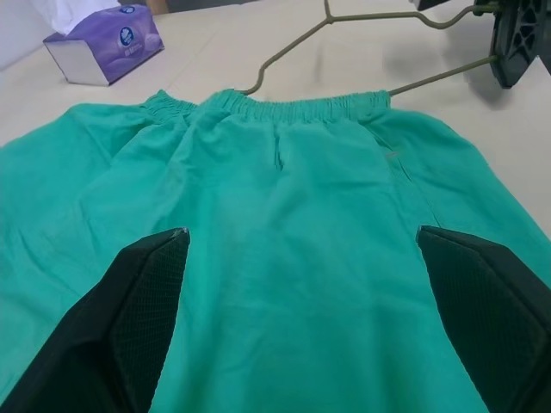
From the camera, how far is the fabric at pixel 293,216? Give it in inches. Close to 7.8 in.
For my depth test, please say which of the point at 263,335 and the point at 139,91 is the farther object. The point at 139,91.
Can you tell how far the point at 338,214 is from the camera? Give it in inches. It's about 7.7 in away.
Give an estimate of the distance between the point at 348,363 and the fabric at pixel 293,216. Give it in inches. Roughly 3.4 in in a straight line.
distance from camera to the point at 105,86? Give it in inches. Looks like 17.8 in.
